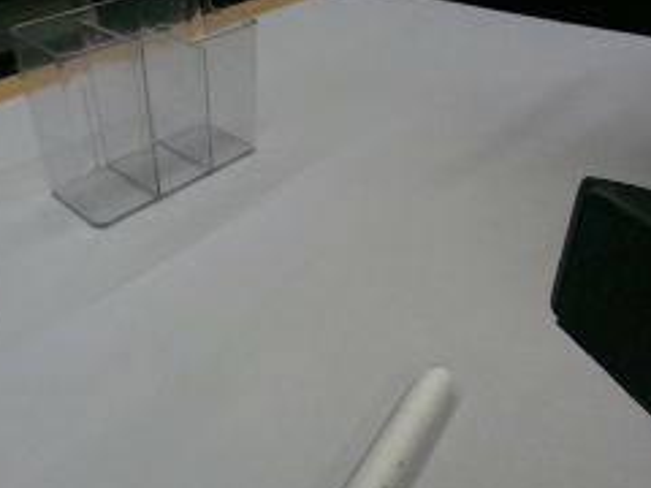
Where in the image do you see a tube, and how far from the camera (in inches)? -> x=386, y=459, 8.1 in
